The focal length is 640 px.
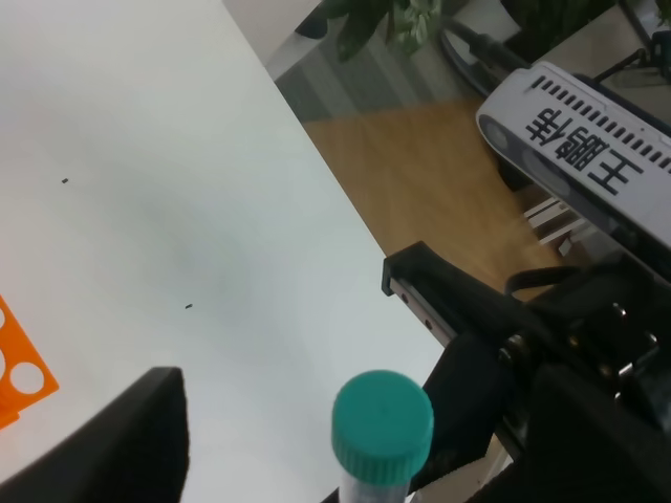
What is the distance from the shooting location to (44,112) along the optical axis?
0.450 metres

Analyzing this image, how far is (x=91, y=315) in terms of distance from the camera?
0.404m

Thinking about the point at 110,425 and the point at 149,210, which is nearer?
the point at 110,425

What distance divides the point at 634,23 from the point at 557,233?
123.2 centimetres

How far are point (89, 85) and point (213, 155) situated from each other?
0.116 m

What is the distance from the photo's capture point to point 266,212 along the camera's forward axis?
588 millimetres

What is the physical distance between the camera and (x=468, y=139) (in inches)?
130.18

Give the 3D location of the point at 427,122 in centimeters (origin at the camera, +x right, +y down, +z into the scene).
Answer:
(42.7, -59.0, 298.0)

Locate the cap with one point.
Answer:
(383, 422)

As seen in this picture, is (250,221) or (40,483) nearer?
(40,483)

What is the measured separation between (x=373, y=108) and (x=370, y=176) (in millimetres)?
452

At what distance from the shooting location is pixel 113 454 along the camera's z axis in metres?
0.088

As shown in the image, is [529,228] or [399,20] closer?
[399,20]

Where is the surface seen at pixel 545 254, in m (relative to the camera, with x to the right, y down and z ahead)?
(1.142, 0.030, 3.487)

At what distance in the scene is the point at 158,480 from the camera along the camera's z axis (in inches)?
4.19

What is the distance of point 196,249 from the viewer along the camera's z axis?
0.497 m

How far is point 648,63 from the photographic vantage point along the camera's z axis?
2.791m

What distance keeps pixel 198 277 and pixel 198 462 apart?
5.41 inches
